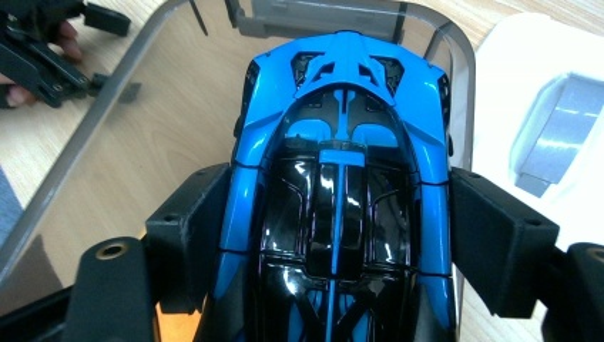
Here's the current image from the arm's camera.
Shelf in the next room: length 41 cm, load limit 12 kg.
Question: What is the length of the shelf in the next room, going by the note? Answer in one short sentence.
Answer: The shelf is 41 cm long.

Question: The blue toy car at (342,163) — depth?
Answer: Around 87 mm.

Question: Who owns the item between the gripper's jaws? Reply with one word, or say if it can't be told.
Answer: Unknown

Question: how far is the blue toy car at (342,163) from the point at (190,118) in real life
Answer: Looks like 241 mm.

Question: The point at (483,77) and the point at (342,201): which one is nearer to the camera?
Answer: Pretty sure it's the point at (342,201).

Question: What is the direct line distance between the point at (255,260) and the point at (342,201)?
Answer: It comes to 28 mm.

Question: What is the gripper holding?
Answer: A blue and black toy car

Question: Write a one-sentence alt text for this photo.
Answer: A gripper holds a shiny blue and black toy car above a clear bin on a wooden surface.

